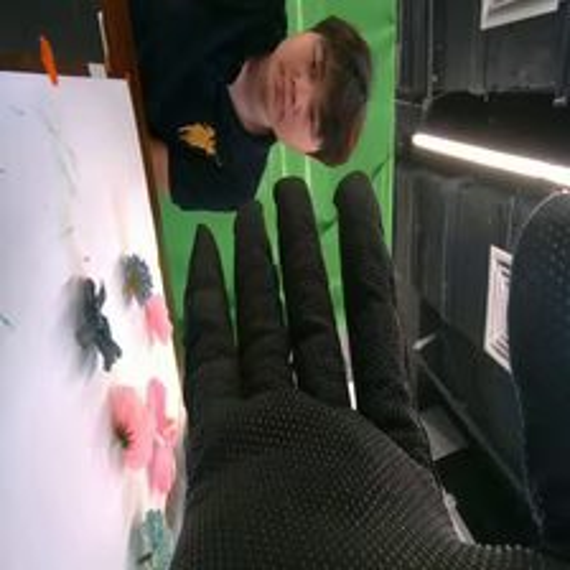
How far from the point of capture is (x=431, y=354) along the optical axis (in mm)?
2979

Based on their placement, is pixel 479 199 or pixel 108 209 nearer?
pixel 108 209

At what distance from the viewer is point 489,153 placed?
1.92 metres

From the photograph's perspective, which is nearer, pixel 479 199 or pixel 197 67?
pixel 197 67

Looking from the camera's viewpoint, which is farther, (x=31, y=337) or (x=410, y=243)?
(x=410, y=243)

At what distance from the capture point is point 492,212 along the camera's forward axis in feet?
6.76

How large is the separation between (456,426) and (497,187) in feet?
4.97

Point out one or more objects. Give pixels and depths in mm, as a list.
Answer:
- dark bloom (95, 324): 227 mm
- blue flower (136, 278): 308 mm

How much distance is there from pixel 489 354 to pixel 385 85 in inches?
62.66

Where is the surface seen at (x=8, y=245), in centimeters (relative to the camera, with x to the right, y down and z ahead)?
(-16.0, -1.2, 16.4)

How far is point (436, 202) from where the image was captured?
2521 mm

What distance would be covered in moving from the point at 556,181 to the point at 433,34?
3.782 feet

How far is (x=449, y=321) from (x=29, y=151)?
113.85 inches

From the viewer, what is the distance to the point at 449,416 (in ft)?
9.83

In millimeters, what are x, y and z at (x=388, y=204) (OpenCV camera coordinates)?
(547, -241, 1567)

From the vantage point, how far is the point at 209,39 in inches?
21.77

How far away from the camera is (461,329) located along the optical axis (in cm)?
245.5

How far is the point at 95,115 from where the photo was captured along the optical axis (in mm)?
283
